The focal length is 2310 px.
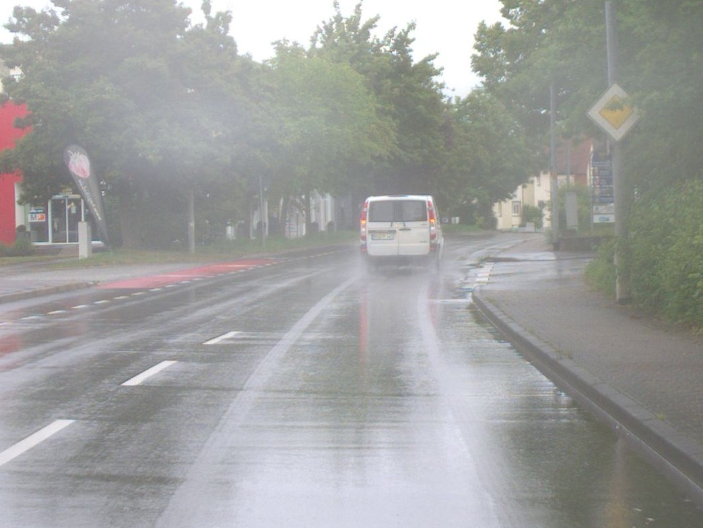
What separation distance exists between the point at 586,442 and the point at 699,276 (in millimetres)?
5662

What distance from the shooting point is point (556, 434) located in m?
31.0

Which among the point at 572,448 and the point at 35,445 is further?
the point at 572,448

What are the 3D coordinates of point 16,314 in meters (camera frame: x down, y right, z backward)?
(0.69, -4.60, -31.63)

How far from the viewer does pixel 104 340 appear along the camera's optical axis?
67.2 metres

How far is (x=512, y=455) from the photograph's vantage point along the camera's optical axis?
3105 cm

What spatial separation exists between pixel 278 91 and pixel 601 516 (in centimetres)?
4463

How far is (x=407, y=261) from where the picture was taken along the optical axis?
5346 cm

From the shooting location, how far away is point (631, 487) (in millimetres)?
30999

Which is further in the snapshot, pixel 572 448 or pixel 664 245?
pixel 572 448

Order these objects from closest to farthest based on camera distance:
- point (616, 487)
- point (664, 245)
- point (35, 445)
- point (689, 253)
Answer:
1. point (35, 445)
2. point (689, 253)
3. point (664, 245)
4. point (616, 487)

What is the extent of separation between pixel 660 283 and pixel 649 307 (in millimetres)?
1634

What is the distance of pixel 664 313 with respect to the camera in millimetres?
28468

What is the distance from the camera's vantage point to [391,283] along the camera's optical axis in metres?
53.5

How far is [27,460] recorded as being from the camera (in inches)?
540

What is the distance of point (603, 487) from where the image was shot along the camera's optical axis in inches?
1218

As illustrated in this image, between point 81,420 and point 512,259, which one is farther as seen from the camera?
point 512,259

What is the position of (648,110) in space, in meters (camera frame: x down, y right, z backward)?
(-2.03, 3.96, -30.79)

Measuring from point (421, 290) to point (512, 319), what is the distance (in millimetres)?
22893

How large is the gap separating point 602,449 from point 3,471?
18.6m

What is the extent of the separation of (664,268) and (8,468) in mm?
16594

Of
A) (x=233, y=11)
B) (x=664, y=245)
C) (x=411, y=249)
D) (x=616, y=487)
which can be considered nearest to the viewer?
(x=664, y=245)

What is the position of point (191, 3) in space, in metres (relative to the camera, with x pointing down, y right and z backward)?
(-7.62, -4.71, -67.88)
